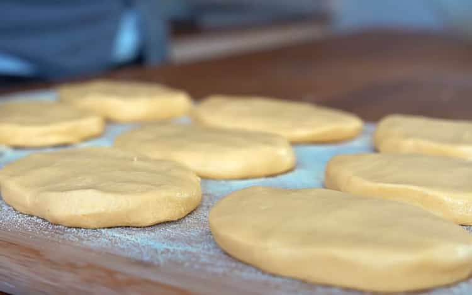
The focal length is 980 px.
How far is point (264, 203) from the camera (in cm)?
50.2
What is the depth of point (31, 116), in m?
0.669
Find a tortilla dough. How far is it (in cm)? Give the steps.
Pixel: (213, 149)
Edges: (117, 138), (294, 160)
Size in pixels = √((294 - 117)² + (160 - 138)²) = 178 px
Physical size ≈ 11.0 cm
Depth = focal length · physical size / size in pixels = 980 · 11.0 / 178 = 60.6 cm
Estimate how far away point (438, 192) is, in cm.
51.9
